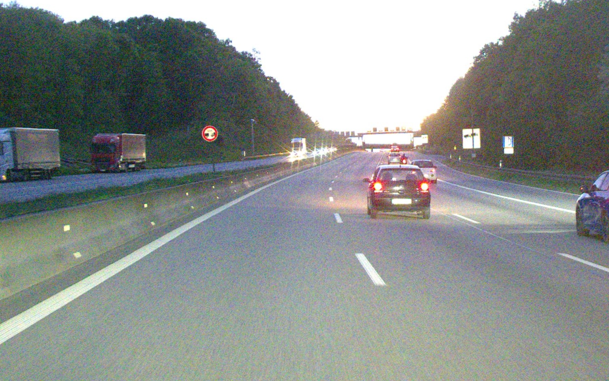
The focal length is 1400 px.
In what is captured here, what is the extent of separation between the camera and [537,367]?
1064cm

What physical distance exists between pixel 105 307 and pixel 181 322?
1.62 meters

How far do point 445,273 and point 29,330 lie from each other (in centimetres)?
807

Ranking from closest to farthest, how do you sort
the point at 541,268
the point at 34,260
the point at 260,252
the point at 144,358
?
the point at 144,358 → the point at 34,260 → the point at 541,268 → the point at 260,252

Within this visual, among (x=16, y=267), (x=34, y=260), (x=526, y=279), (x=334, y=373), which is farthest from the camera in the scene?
(x=526, y=279)

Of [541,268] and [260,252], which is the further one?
[260,252]

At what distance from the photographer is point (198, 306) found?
14925 millimetres

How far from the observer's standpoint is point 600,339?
12.4 meters

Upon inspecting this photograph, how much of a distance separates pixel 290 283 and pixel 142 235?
373 inches

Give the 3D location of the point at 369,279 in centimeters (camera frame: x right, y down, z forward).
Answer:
(86, 117, 1857)

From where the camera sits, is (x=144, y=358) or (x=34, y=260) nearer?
(x=144, y=358)

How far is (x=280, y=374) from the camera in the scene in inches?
403

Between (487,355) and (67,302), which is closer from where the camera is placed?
(487,355)

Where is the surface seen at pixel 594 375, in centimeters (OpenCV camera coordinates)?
(212, 135, 1022)

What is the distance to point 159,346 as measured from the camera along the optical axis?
38.3 feet

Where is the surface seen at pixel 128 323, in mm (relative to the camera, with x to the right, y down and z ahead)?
(-1692, 1270, 13436)

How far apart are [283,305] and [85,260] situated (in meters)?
5.84

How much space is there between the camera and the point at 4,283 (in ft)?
49.4

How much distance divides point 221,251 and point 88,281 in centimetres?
627

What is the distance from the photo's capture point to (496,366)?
10.7 m

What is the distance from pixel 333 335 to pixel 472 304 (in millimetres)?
3123

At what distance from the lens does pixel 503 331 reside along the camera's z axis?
42.1 feet

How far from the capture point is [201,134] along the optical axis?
6716 cm
